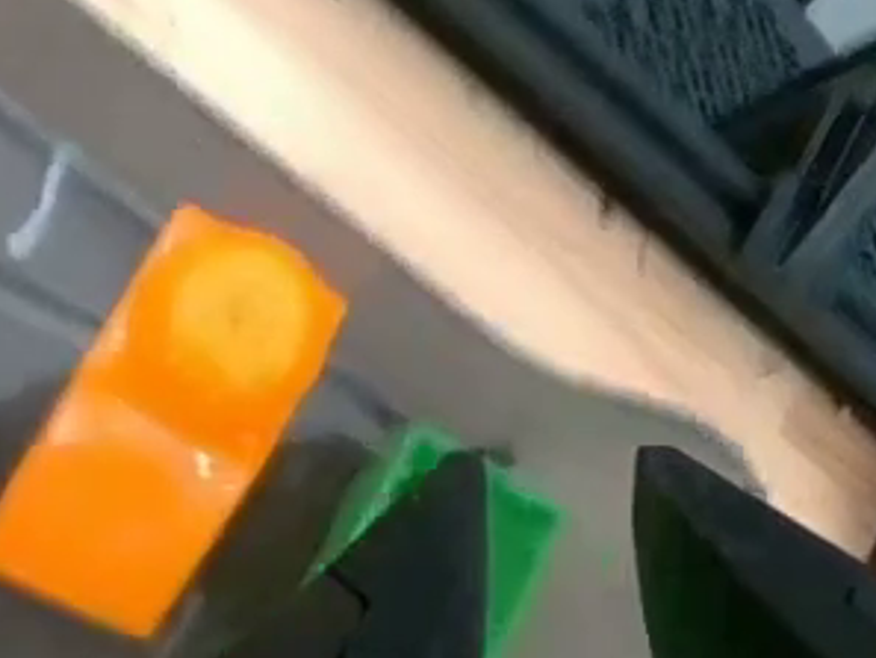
Cropping steadily from the left border, which object starts losing pixels first: the small green block at [523, 517] or the orange block at [207, 358]?
Answer:
The orange block.
If the orange block at [207, 358] and the small green block at [523, 517] traded places, would the small green block at [523, 517] then be on the right or left of the orange block at [207, 358] in the photo?
Answer:
Left.
Scrolling through this picture from its upper end, which of the orange block at [207, 358] or the small green block at [523, 517] do you come across first?
Answer:
The orange block.
